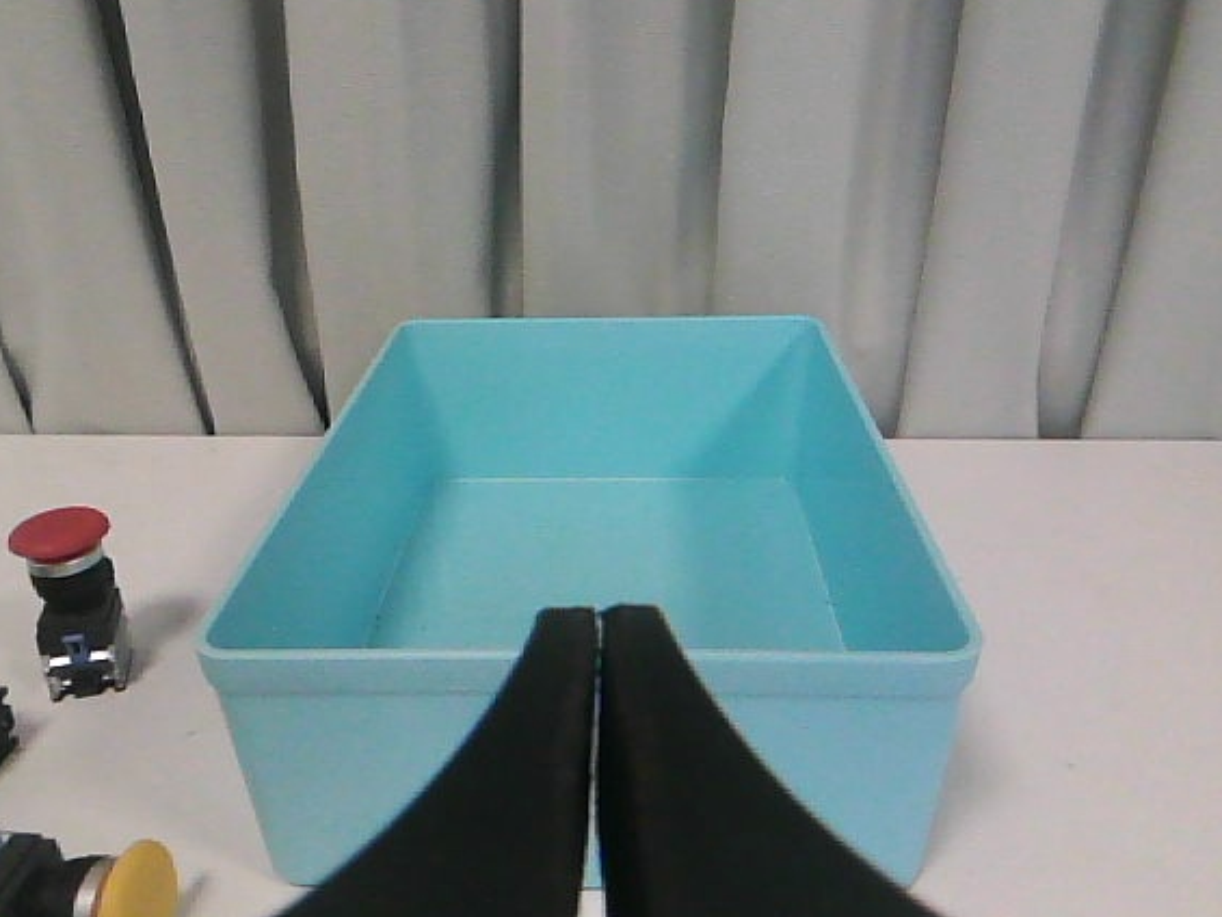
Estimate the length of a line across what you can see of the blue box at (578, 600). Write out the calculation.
True size: about 23.7 cm
Edge pixels: (223, 600), (961, 600)
Size in pixels = 961 - 223 = 738 px
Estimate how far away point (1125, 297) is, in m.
0.61
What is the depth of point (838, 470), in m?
0.51
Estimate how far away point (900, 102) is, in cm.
57.6
